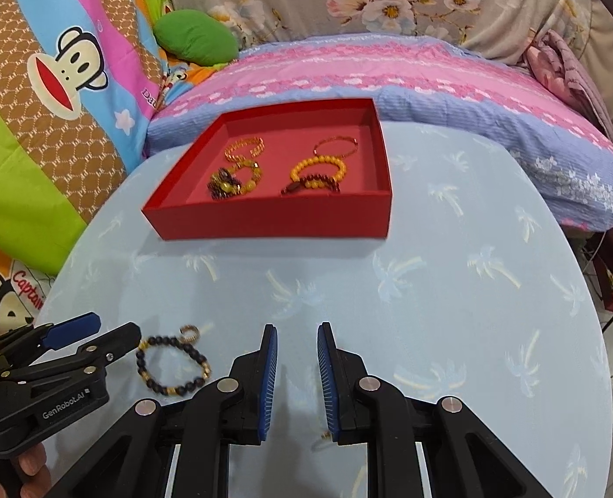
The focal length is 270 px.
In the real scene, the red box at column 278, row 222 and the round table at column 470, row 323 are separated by one hundred seventy-seven millimetres, point to point.
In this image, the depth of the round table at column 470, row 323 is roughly one hundred sixty-nine millimetres.
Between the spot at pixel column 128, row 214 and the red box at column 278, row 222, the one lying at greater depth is the spot at pixel column 128, row 214.
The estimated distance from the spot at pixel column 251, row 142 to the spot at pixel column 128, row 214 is two hundred seventeen millimetres.
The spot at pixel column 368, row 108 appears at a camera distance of three hundred fifty-six millimetres.
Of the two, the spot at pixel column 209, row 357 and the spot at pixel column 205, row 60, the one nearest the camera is the spot at pixel column 209, row 357.
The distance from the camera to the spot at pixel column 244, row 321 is two hundred millimetres.
